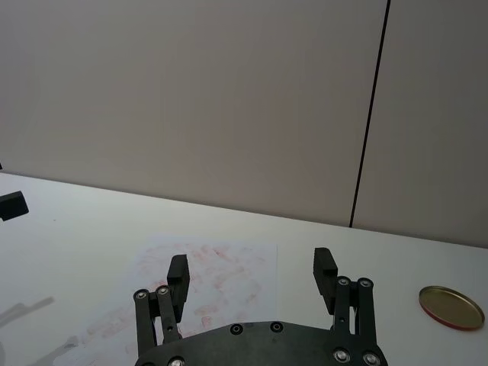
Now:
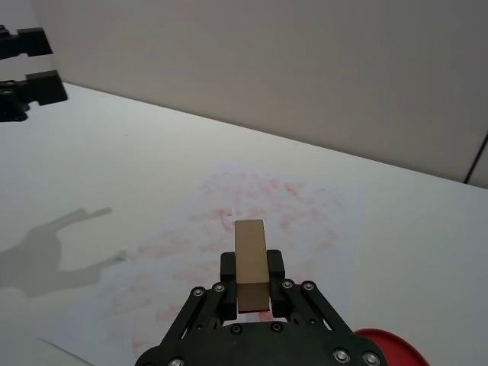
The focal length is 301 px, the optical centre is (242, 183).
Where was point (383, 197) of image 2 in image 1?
[293, 247]
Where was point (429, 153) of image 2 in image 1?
[321, 207]
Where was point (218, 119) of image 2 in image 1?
[146, 194]
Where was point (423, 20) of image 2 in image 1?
[298, 116]
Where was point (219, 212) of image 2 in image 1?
[159, 283]
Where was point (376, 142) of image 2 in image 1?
[282, 203]
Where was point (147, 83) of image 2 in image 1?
[72, 166]
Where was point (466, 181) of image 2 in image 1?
[350, 225]
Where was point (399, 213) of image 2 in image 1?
[305, 259]
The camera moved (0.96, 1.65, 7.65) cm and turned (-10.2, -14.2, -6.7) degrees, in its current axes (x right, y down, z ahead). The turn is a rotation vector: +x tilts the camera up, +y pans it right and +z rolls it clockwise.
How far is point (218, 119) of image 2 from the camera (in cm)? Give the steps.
Match in image 1: (146, 194)
Lens distortion: small
Corrected for the turn = (146, 194) rotated by (10.2, 14.2, 6.7) degrees = (226, 134)
Parallax in y = 134 - 119 = 15 px
Pixels from centre = 134 - 183 = -49 px
Depth = (focal length · move down - pixels from centre · move ahead) / parallax = (301 · 1.65 - (-49) · 7.65) / 15 = (496.65 - (-374.85)) / 15 = 871.5 / 15 = 58.1 cm
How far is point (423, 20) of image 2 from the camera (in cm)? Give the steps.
Match in image 1: (298, 116)
Lens distortion: small
Corrected for the turn = (298, 116) rotated by (10.2, 14.2, 6.7) degrees = (399, 61)
Parallax in y = 61 - 20 = 41 px
Pixels from centre = 61 - 183 = -122 px
Depth = (focal length · move down - pixels from centre · move ahead) / parallax = (301 · 1.65 - (-122) · 7.65) / 41 = (496.65 - (-933.3)) / 41 = 1429.95 / 41 = 34.9 cm
